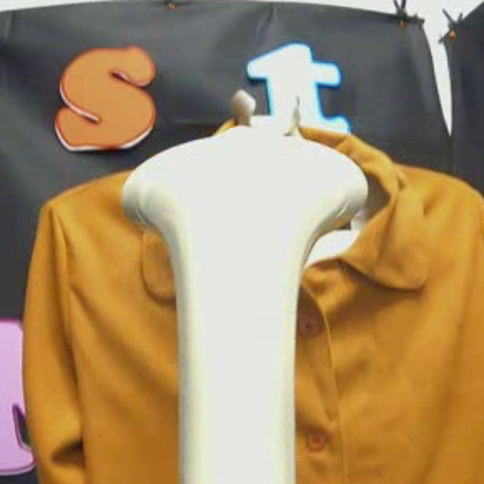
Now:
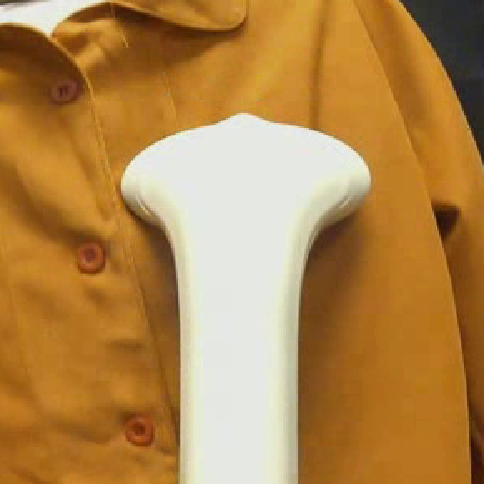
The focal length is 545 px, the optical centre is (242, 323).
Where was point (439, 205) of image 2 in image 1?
out of view
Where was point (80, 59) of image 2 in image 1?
[323, 304]
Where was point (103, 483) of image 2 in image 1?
out of view
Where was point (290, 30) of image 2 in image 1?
[449, 293]
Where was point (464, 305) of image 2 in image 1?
out of view
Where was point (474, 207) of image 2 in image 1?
out of view
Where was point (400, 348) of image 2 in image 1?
out of view
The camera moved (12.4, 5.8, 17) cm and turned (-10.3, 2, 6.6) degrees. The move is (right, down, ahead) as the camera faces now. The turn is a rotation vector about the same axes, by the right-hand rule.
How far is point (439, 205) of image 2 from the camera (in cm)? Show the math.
Match in image 1: out of view, so can't triangulate
Depth by eye ≈ 28.1 cm
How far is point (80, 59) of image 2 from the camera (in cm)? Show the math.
Match in image 1: (323, 304)
Lens distortion: too large to triangulate
Depth by eye ≈ 24.0 cm
